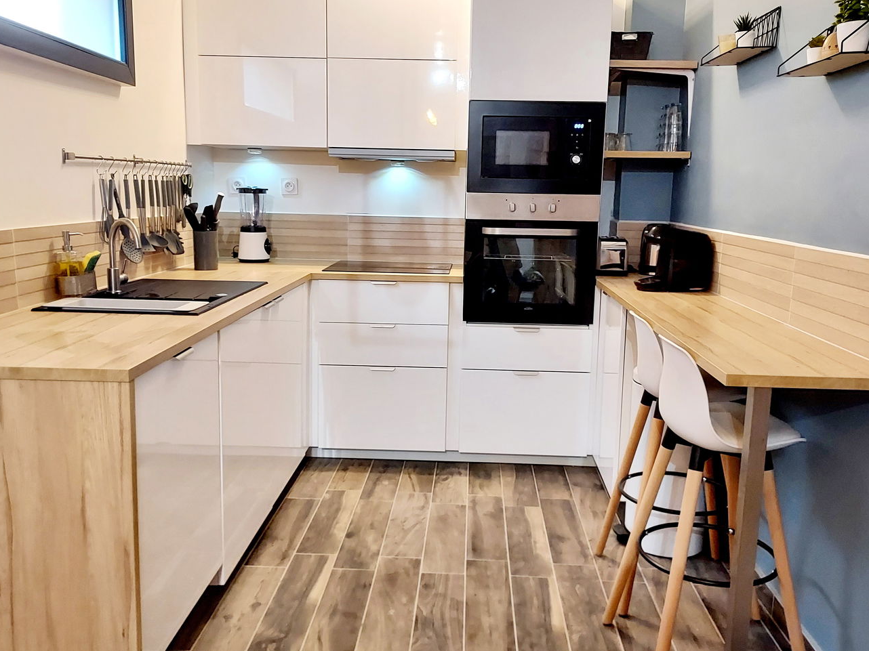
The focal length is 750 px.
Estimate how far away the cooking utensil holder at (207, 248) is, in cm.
345.5
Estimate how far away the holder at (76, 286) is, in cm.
250.9
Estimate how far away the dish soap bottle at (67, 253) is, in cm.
241.7
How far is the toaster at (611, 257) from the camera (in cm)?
362.8
